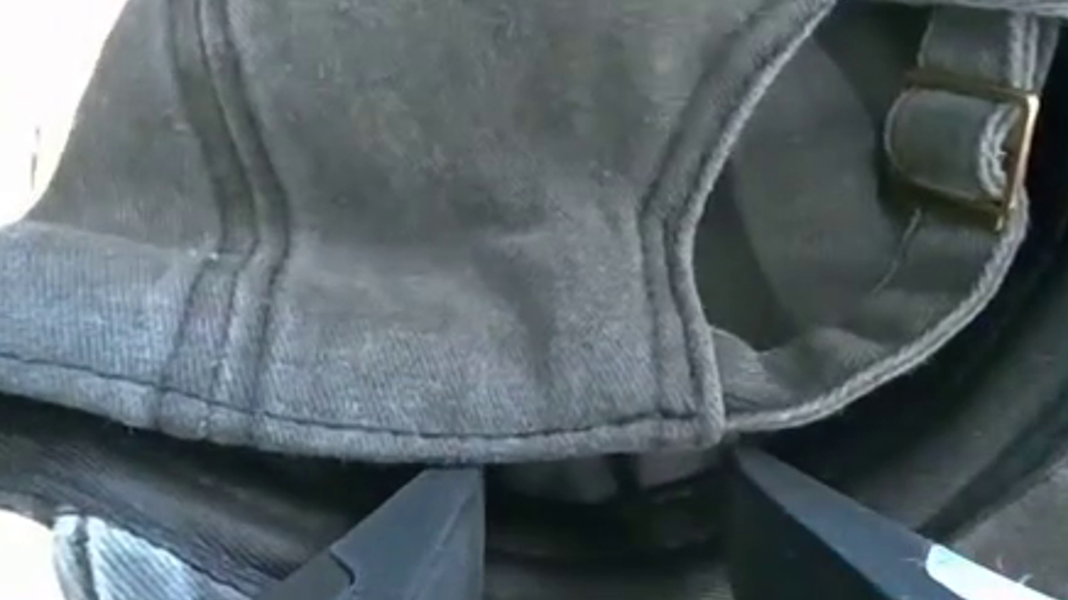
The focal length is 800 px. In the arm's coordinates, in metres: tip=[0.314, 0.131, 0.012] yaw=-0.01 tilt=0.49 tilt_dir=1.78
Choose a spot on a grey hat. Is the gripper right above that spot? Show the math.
Grey hat: at (471, 214)
Going straight down, the gripper lands at: (619, 492)
Offset right in the image: about -0.018 m
Offset up in the image: about 0.036 m
Image right, in the arm's axes = (cos(yaw), sin(yaw)) = (cos(-0.01), sin(-0.01)) = (1.000, -0.010)
Image up, in the arm's axes = (-sin(yaw), cos(yaw)) = (0.010, 1.000)
Move = offset right * image right + offset up * image up = -0.018 * (1.000, -0.010) + 0.036 * (0.010, 1.000) = (-0.018, 0.036) m
Goal = tip + move = (0.314, 0.131) + (-0.018, 0.036) = (0.296, 0.167) m
Distance to move = sqrt((-0.018)^2 + 0.036^2) = 0.040 m
Lined up (within 0.02 m)? 0.040 >= 0.02, so no
